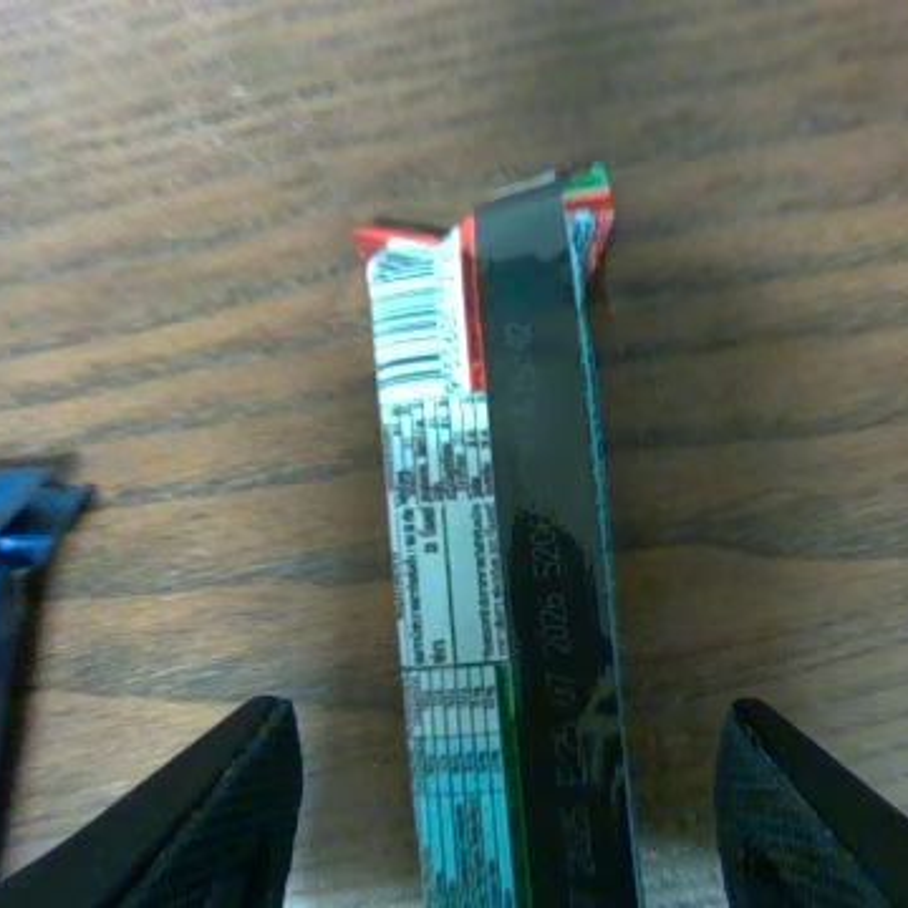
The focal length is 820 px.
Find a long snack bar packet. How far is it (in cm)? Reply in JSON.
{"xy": [480, 286], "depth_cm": 10.9}
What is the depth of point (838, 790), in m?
0.070
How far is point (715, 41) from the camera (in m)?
0.132
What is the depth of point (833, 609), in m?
0.117
